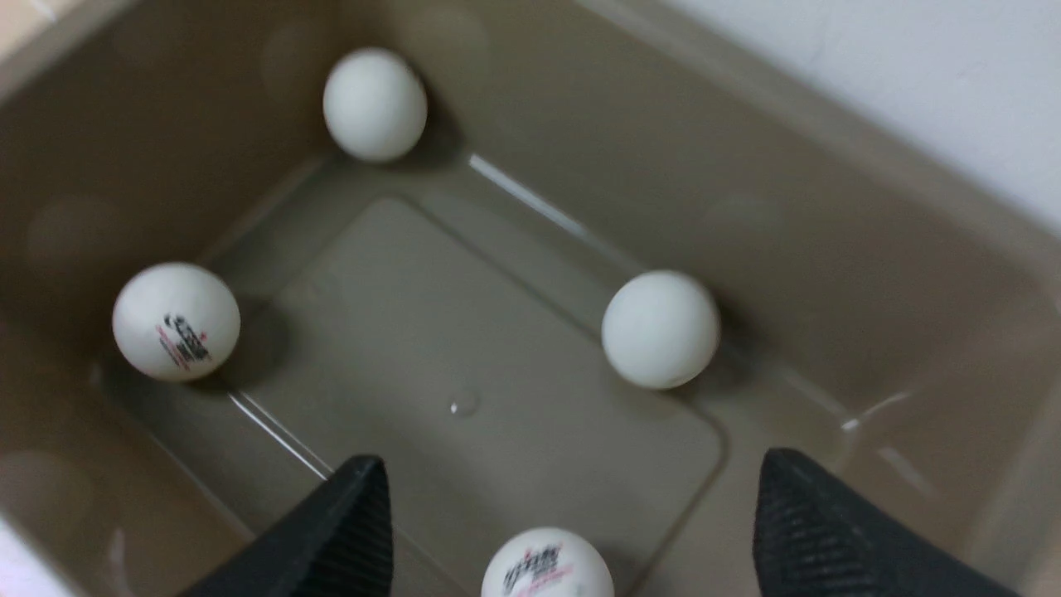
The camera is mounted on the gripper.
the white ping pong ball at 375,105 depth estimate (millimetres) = 286
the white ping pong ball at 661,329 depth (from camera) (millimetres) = 254
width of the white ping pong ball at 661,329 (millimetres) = 42
